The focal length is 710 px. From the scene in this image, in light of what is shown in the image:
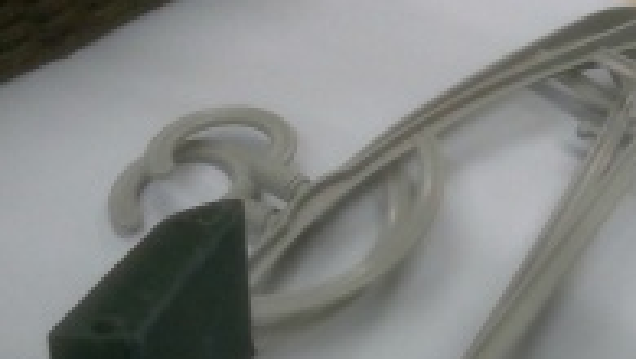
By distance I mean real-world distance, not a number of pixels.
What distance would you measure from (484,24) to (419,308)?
195 mm

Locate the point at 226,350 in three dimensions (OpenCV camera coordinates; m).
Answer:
(-0.011, 0.022, 0.094)

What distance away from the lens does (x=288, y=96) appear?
36.4 centimetres

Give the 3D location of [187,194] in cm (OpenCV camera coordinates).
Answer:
(-5.6, 0.7, 32.3)

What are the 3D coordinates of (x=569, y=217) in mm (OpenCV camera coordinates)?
(104, 15, 281)

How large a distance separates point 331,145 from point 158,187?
0.261 ft

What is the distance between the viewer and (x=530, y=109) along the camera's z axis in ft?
1.118

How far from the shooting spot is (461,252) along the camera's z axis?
0.930 feet

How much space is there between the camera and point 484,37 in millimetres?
385

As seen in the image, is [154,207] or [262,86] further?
[262,86]

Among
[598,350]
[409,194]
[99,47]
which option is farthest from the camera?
[99,47]

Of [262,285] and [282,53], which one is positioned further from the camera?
[282,53]

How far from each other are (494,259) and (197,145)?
0.486ft

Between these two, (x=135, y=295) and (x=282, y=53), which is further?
(x=282, y=53)

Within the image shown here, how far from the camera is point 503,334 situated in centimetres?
23.3

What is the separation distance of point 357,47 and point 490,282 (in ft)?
0.553

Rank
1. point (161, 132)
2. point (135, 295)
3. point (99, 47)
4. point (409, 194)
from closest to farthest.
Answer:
point (135, 295)
point (409, 194)
point (161, 132)
point (99, 47)

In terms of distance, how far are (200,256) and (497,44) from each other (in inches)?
12.73

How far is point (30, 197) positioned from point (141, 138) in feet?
0.179

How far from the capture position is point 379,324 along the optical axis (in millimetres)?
264

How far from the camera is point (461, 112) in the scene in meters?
0.321

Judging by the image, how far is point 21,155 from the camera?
351 millimetres

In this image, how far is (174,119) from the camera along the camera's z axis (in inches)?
14.17
